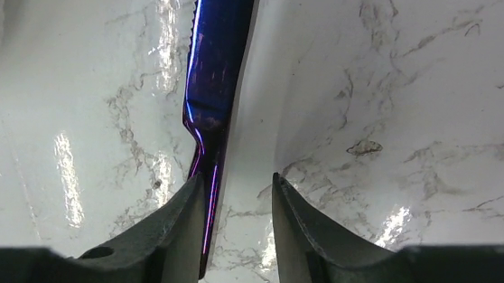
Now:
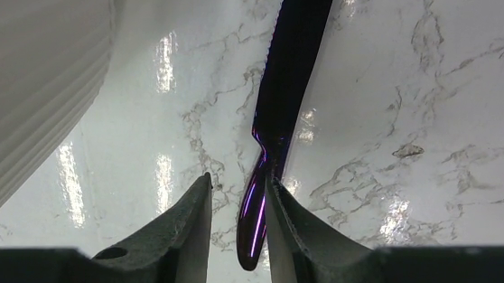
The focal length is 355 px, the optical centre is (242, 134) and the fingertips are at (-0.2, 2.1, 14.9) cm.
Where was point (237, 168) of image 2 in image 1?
[174, 163]
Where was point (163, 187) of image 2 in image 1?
[97, 183]
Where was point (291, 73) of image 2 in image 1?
[221, 51]
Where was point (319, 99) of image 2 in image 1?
[257, 83]
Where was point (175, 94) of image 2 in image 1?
[97, 77]
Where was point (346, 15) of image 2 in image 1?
out of view
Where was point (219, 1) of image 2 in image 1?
out of view
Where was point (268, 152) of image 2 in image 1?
[206, 145]
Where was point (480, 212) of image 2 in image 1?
[451, 220]
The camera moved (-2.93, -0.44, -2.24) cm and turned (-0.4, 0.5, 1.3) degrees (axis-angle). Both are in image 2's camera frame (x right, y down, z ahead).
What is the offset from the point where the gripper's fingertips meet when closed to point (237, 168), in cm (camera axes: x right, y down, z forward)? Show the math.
In image 1: (174, 163)
Lens distortion: small
Without the rotation = (174, 163) rotated by (0.4, -0.5, -1.3) degrees = (171, 162)
Shift in x = 171 - 237 = -66 px
Pixels from centre = 171 - 242 = -71 px
Depth = (focal length * move right - pixels from centre * move ahead) / shift = (355 * (-2.93) - (-71) * (-2.24)) / (-66) = (-1040.15 - 159.04) / (-66) = -1199.19 / (-66) = 18.2 cm
Right of the camera = (x - centre x) * depth / focal length = (237 - 242) * 18.2 / 355 = -0.3 cm
Down from the camera = (y - centre y) * depth / focal length = (168 - 134) * 18.2 / 355 = 1.7 cm
Offset = (right, down, depth) - fingertips = (-0.3, 1.7, 18.2) - (-0.2, 2.1, 14.9) = (-0.1, -0.4, 3.3) cm
Would closing now pinch that exact spot? no
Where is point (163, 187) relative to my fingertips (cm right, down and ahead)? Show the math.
In image 1: (97, 183)
Lens distortion: small
Without the rotation = (97, 183) rotated by (0.4, -0.5, -1.3) degrees = (95, 184)
Shift in x = 95 - 163 = -68 px
Pixels from centre = 95 - 242 = -147 px
Depth = (focal length * move right - pixels from centre * move ahead) / shift = (355 * (-2.93) - (-147) * (-2.24)) / (-68) = (-1040.15 - 329.28) / (-68) = -1369.43 / (-68) = 20.1 cm
Right of the camera = (x - centre x) * depth / focal length = (163 - 242) * 20.1 / 355 = -4.5 cm
Down from the camera = (y - centre y) * depth / focal length = (187 - 134) * 20.1 / 355 = 3.0 cm
Offset = (right, down, depth) - fingertips = (-4.5, 3.0, 20.1) - (-0.2, 2.1, 14.9) = (-4.3, 0.9, 5.2) cm
Would closing now pinch that exact spot? no
